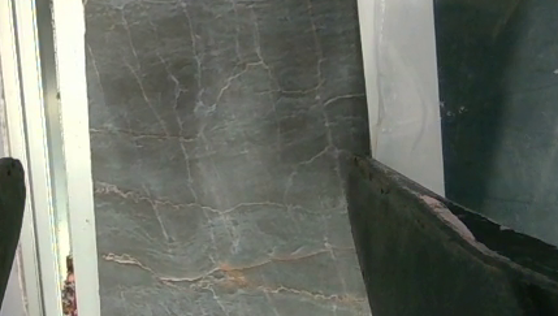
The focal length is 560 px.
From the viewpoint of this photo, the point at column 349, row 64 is 147 mm away.
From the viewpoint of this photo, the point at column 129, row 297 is 204 mm away.
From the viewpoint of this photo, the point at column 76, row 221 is 222 mm away.
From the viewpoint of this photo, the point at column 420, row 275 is 110 mm away.
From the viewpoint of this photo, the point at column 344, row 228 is 165 mm away.
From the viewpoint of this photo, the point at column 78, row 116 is 192 mm away.
